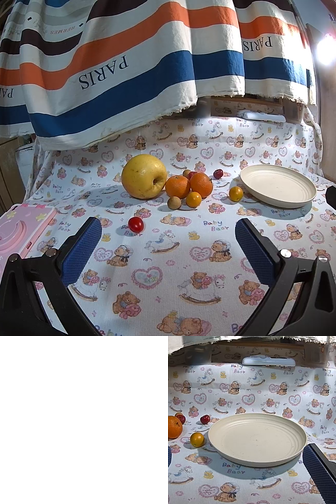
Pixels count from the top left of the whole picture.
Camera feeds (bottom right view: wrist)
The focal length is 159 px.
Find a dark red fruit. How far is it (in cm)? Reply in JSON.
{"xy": [205, 419], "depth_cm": 39.1}
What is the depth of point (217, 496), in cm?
18.1
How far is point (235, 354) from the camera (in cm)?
50.6
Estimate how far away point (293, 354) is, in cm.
50.7
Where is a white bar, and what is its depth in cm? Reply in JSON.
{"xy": [268, 360], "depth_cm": 39.3}
